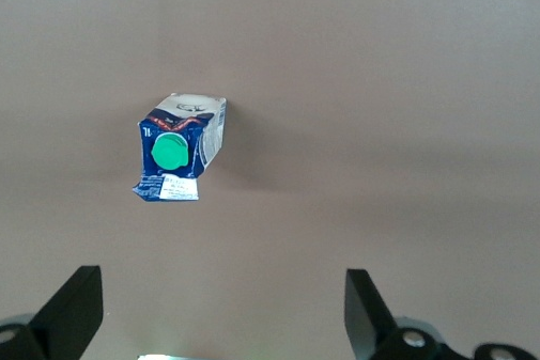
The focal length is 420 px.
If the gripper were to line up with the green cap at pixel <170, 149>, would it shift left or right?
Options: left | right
left
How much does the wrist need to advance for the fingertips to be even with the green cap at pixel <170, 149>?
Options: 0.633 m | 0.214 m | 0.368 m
0.214 m
